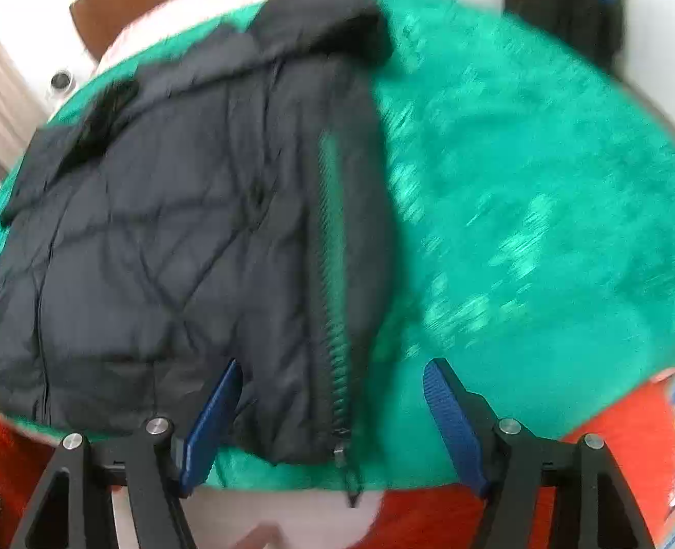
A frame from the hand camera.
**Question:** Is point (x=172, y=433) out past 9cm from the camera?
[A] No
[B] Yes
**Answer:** [A]

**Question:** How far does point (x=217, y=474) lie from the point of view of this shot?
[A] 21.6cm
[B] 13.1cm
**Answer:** [B]

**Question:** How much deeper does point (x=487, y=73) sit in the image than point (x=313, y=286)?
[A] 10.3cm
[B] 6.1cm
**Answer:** [A]

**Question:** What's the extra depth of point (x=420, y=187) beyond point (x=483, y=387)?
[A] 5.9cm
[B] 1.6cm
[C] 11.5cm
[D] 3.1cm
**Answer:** [A]

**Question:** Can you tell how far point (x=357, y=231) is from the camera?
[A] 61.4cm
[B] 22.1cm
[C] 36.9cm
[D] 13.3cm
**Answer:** [D]

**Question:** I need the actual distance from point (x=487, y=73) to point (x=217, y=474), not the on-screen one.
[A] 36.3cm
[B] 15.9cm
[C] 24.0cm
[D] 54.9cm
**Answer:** [A]

